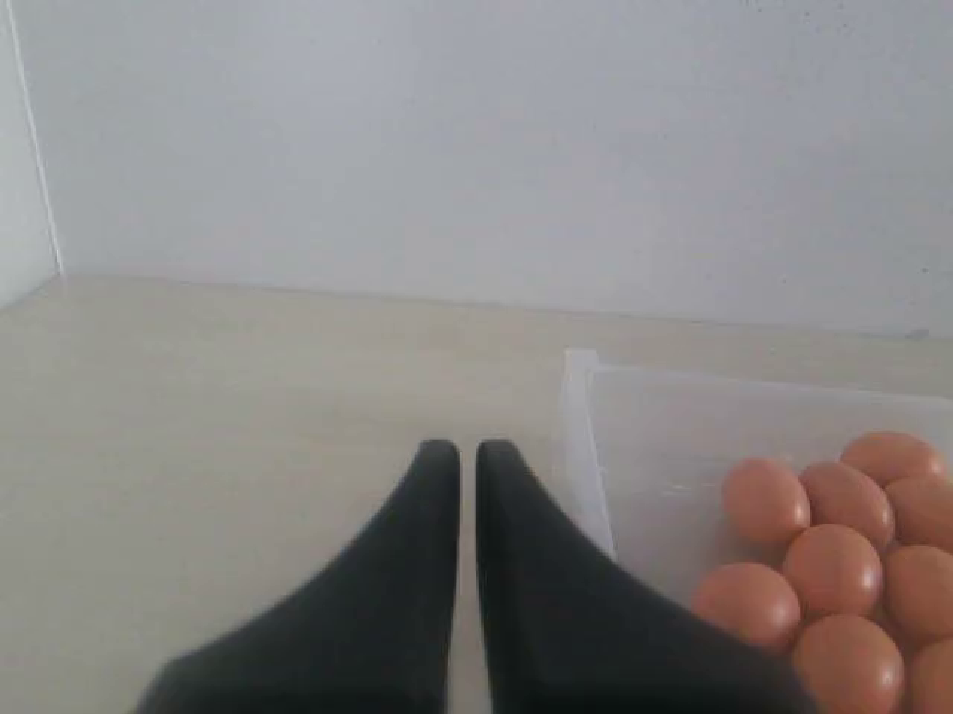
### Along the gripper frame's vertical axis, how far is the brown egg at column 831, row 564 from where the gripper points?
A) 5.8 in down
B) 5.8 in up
A)

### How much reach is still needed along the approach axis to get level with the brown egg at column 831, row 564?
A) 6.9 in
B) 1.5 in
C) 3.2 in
A)

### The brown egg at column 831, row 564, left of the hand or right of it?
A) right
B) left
A)

